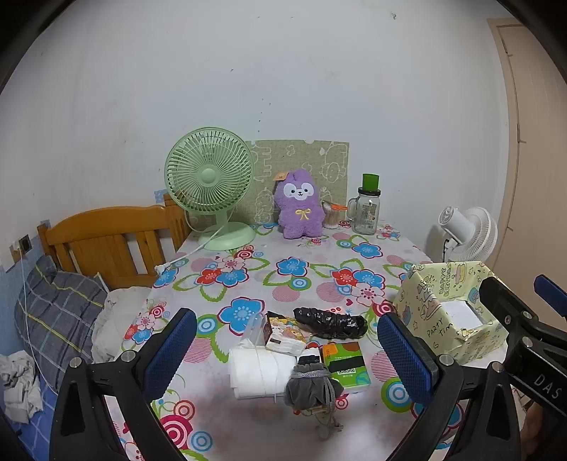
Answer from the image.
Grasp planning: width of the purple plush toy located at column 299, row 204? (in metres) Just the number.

0.13

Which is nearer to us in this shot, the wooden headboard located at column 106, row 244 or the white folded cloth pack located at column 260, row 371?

white folded cloth pack

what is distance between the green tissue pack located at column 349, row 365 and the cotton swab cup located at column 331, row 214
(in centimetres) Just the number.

51

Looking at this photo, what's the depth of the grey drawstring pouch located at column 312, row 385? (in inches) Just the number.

8

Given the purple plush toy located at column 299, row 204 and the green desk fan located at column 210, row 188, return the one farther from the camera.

purple plush toy

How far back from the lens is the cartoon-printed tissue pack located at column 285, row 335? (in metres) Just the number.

0.26

